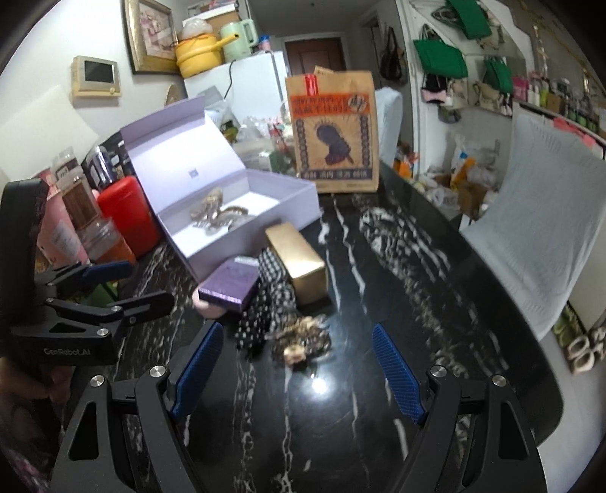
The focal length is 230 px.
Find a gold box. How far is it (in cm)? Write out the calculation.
Pixel: (306, 269)
Opposite edges: (285, 267), (316, 253)
Span in pixels = sqrt((316 - 285)^2 + (267 - 253)^2) = 34 px
Actual span ≈ 3.6 cm
Distance = focal length * actual span / span in pixels = 230 * 3.6 / 34 = 24.4 cm
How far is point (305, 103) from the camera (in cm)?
34.1
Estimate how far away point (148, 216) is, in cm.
39.2
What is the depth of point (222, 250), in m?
0.286
